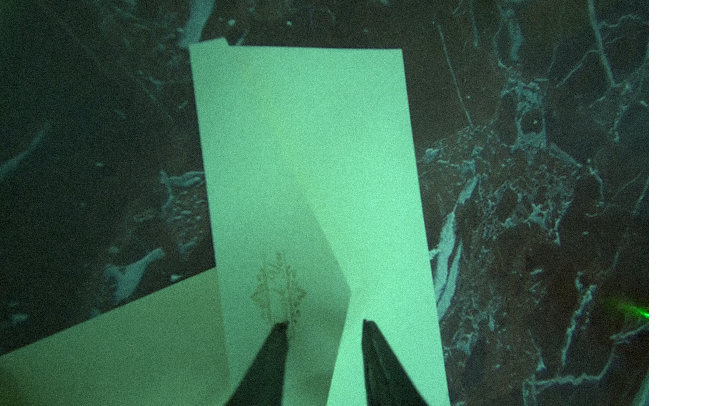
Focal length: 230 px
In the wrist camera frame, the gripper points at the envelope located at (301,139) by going up.
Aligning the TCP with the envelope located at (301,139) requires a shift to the left.
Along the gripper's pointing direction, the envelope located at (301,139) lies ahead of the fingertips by 5.6 cm.
